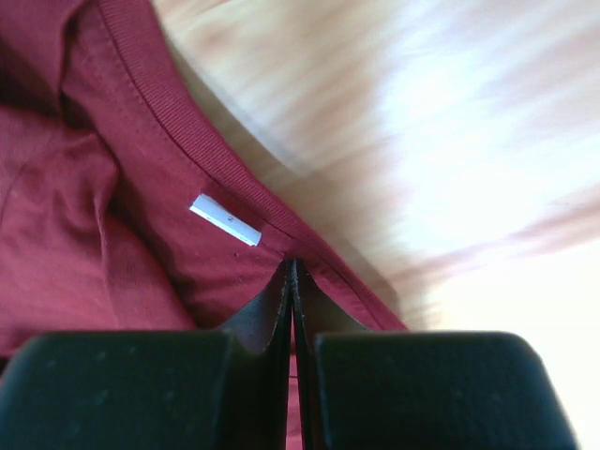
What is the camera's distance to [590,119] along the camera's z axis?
111mm

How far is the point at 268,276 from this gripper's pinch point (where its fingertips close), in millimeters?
10

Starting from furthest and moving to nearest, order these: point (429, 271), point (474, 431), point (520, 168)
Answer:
point (429, 271) > point (520, 168) > point (474, 431)

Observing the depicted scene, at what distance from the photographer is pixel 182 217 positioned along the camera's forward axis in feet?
0.46

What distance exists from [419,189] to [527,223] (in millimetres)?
41

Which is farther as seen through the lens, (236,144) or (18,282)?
(18,282)

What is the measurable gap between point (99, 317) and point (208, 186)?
0.278ft

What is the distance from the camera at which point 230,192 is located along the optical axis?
13.2 cm

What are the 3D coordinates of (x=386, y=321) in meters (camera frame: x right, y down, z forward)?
(0.038, 0.041, 0.150)

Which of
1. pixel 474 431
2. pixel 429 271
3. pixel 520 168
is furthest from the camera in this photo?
pixel 429 271

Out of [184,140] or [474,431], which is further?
[184,140]

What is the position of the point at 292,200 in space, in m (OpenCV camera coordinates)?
(-0.001, -0.009, 0.134)

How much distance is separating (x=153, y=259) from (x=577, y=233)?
0.525ft

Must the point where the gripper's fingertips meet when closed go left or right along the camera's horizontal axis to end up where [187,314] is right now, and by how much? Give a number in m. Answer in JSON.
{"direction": "left", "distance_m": 0.045}

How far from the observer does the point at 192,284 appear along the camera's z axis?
153 millimetres

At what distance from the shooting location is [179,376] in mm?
32

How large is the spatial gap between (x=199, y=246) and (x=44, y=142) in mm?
66

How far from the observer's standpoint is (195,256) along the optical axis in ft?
0.48

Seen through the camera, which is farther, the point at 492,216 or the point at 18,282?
the point at 18,282

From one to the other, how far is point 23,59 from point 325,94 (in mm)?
101

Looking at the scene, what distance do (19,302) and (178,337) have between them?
0.17 m

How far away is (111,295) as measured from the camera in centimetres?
14.3

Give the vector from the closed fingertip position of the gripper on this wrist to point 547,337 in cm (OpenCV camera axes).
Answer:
(10.7, 2.8, 0.2)

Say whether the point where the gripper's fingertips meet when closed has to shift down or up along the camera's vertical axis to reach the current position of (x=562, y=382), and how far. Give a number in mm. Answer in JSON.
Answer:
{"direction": "down", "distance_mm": 52}

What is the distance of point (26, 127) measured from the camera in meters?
0.12

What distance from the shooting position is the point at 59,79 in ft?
0.40

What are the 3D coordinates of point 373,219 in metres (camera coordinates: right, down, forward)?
(0.029, -0.001, 0.135)
